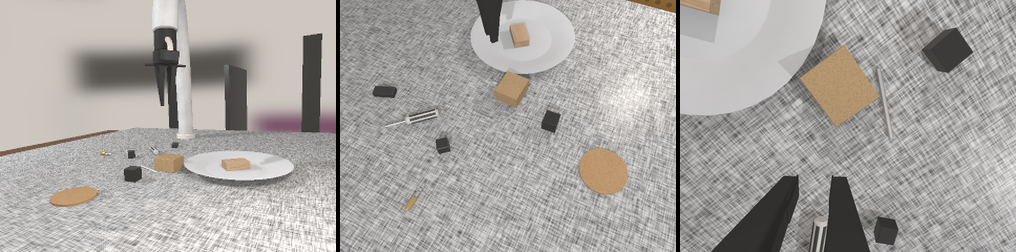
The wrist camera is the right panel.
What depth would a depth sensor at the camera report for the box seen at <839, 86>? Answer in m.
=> 0.248 m
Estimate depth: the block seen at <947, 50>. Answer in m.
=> 0.247 m
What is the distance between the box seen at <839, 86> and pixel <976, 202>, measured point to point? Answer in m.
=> 0.241 m
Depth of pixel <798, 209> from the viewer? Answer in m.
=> 0.325 m
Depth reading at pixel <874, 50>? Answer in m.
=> 0.274 m
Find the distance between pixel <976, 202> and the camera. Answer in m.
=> 0.332 m
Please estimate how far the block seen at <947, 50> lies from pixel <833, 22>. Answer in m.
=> 0.120 m
